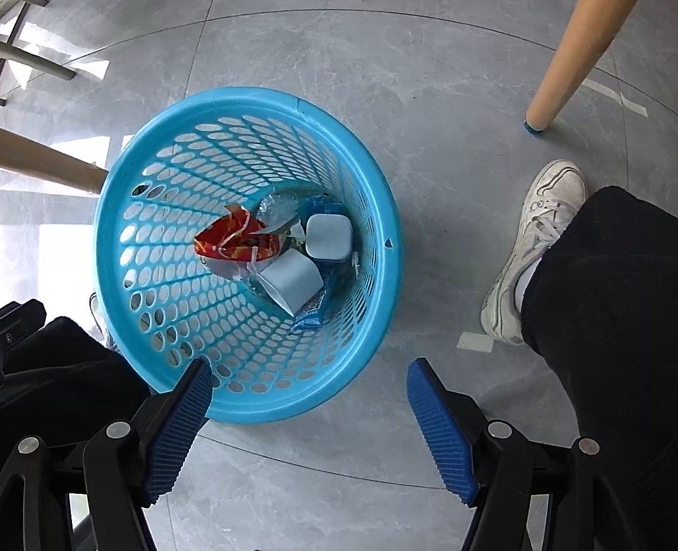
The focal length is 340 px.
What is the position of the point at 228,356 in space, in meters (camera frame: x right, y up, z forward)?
(-0.114, -0.085, 0.332)

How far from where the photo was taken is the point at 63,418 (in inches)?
10.12

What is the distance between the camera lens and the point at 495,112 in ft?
1.41

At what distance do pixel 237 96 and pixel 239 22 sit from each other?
0.41 metres

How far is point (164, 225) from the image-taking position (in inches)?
13.14

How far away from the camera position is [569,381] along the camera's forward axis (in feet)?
0.75

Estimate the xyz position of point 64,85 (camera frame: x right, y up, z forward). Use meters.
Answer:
(-0.667, 0.482, 0.528)

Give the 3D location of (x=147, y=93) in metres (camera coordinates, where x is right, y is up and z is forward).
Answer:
(-0.354, 0.351, 0.499)

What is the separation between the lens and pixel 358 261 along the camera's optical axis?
0.41m

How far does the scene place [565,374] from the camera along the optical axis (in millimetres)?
240

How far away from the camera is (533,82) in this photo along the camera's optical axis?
1.350 feet

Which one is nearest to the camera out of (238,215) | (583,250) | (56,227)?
(583,250)

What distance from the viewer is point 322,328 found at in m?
0.39

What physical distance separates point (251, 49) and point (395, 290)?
49.6 cm

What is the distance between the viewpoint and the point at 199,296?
38.8 centimetres

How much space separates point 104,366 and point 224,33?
580 mm

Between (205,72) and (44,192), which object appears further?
(44,192)

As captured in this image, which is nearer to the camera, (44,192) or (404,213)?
(404,213)

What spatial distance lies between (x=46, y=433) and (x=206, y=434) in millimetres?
345

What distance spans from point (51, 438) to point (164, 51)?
0.67m

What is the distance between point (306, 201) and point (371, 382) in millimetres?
281

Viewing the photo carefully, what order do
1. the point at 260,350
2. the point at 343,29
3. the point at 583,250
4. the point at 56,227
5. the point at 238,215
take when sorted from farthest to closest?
the point at 56,227
the point at 343,29
the point at 238,215
the point at 260,350
the point at 583,250
